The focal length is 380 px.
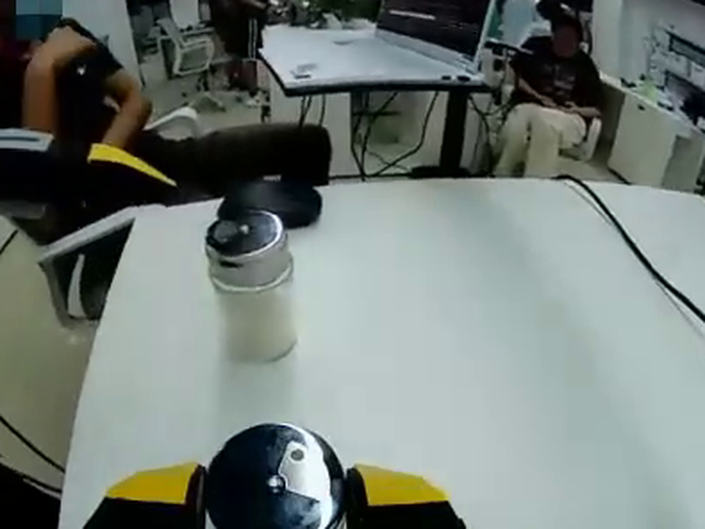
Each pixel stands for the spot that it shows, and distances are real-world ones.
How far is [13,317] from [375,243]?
1.677m

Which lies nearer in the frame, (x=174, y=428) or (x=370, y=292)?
(x=174, y=428)

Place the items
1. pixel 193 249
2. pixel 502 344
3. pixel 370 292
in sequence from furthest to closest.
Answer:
pixel 193 249
pixel 370 292
pixel 502 344

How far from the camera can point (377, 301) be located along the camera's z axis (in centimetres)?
28.1

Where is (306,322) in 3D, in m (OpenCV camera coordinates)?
(-0.032, 0.041, 0.259)

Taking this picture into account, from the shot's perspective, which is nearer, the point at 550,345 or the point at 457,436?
the point at 457,436

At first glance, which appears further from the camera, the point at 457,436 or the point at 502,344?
the point at 502,344

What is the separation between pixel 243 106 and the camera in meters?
3.104

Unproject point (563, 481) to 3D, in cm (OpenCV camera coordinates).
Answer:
(13.6, 12.2, 17.4)

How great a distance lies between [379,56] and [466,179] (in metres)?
0.232

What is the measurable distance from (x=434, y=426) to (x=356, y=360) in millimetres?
67

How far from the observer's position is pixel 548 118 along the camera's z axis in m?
1.583

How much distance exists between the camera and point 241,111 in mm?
2964

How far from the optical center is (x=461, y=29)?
42.6 cm

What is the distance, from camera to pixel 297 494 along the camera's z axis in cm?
9.0

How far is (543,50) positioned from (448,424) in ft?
7.000

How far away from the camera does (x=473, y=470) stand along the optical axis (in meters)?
0.182

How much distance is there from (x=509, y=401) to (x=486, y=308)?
0.082 meters

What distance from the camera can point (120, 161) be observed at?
144 mm

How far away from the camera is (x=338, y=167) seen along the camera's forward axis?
2001 mm

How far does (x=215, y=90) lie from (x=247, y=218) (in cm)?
370.5

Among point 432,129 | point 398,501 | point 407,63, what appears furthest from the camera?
point 432,129

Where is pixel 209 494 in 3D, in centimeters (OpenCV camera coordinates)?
(-3.9, 6.6, 8.7)
